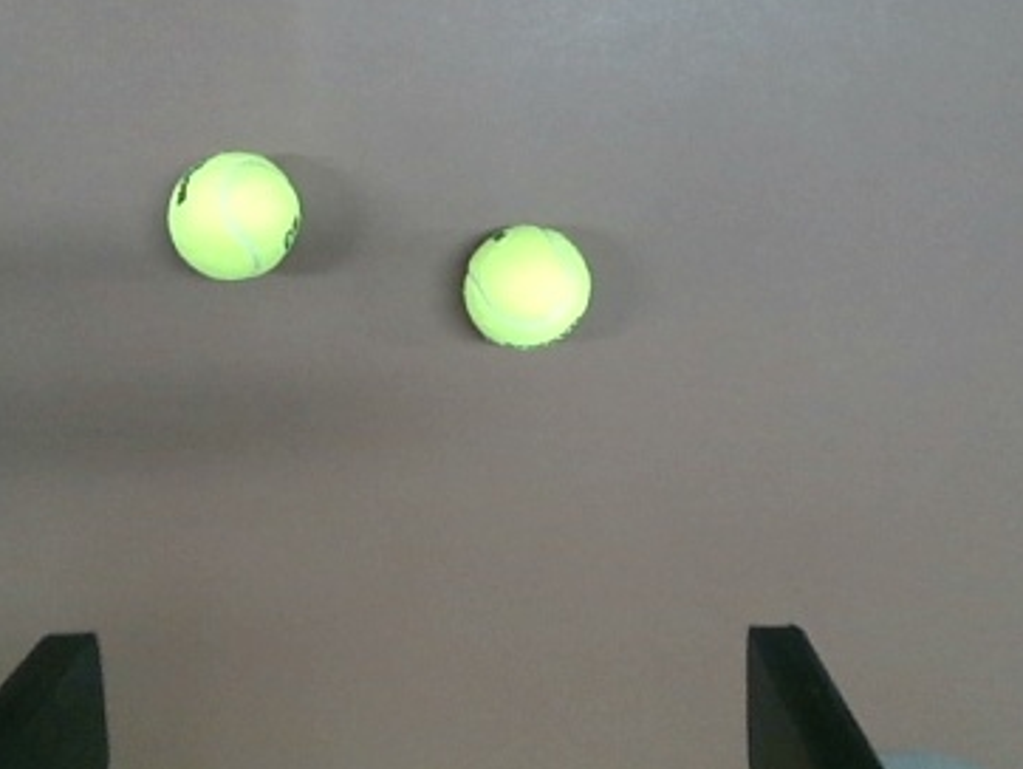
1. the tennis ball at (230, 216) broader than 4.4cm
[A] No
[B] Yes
B
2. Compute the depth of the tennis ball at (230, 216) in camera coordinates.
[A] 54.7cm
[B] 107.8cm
A
